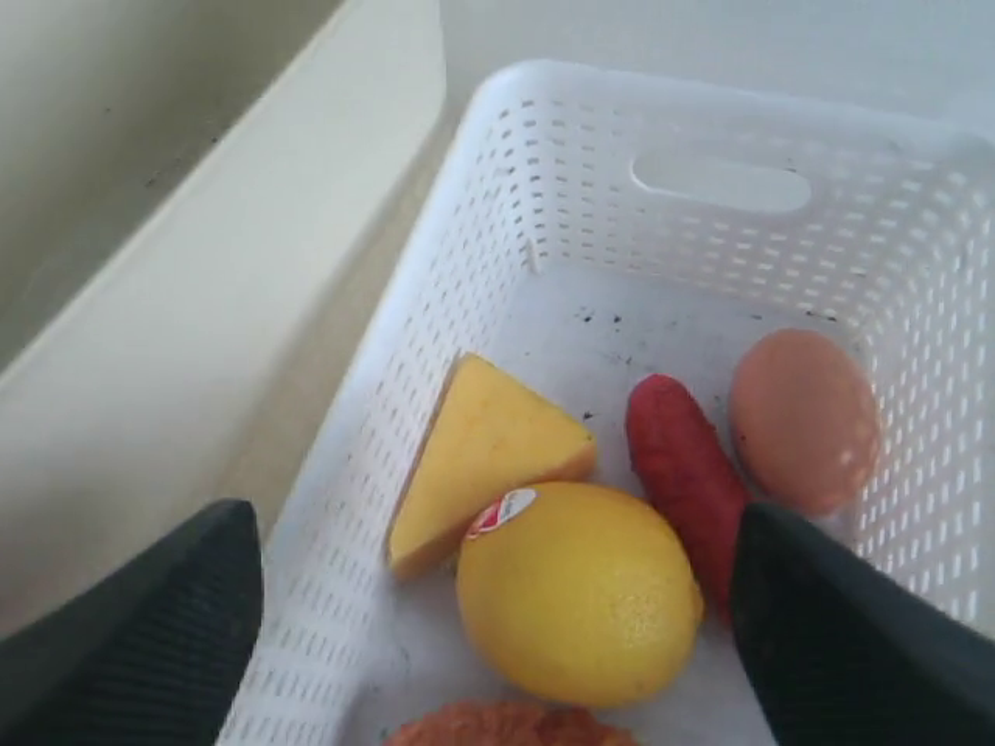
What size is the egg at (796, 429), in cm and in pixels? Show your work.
Real span ≈ 4.6 cm
Edge pixels: (751, 475), (858, 367)
Span in pixels = √((858 - 751)² + (475 - 367)²) = 152 px
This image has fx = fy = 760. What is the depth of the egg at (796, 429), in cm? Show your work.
Distance from the camera = focal length · real span / span in pixels = 760 · 4.6 / 152 = 23.0 cm
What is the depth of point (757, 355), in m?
0.236
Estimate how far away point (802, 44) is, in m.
0.230
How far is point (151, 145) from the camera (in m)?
0.337
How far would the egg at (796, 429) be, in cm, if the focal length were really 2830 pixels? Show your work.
Distance from the camera = focal length · real span / span in pixels = 2830 · 4.6 / 152 = 85.6 cm
